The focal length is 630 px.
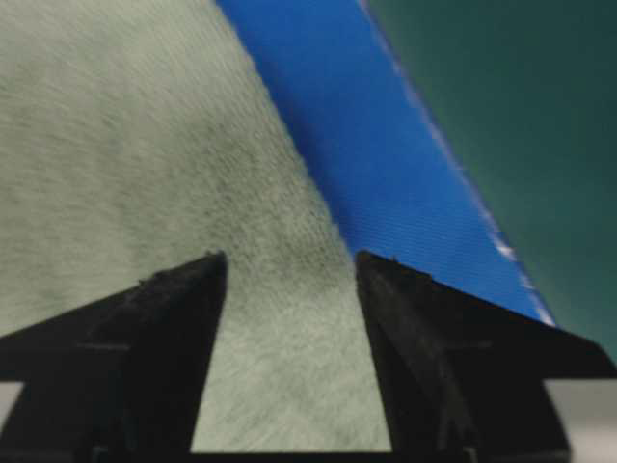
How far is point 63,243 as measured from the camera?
20.9 cm

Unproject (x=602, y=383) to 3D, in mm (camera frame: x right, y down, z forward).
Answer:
(38, 18, 80)

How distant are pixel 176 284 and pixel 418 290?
4.6cm

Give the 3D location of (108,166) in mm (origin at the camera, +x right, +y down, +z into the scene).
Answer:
(-67, -25, 213)

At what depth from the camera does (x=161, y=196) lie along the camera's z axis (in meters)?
0.215

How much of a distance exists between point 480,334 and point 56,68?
6.98 inches

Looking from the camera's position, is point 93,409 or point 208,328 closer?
point 93,409

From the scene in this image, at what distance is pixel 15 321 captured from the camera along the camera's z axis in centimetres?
20.3

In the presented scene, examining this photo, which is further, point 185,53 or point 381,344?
point 185,53

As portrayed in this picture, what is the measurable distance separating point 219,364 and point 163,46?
0.111 m

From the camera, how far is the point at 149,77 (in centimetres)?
21.7

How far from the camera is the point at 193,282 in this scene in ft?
0.402

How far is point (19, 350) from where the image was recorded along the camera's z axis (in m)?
0.086

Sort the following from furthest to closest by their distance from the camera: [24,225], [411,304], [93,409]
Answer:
1. [24,225]
2. [411,304]
3. [93,409]

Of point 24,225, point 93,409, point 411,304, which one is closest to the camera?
point 93,409

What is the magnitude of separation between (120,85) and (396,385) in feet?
0.484

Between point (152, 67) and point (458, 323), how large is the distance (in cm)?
15.9

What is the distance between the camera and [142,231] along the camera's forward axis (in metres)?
0.213

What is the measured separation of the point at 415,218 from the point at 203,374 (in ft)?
0.375

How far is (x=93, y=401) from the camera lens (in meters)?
0.077

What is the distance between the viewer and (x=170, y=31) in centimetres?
21.9

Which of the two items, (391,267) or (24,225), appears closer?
(391,267)

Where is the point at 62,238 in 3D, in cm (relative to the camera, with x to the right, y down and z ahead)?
(-8.1, -0.1, 20.9)
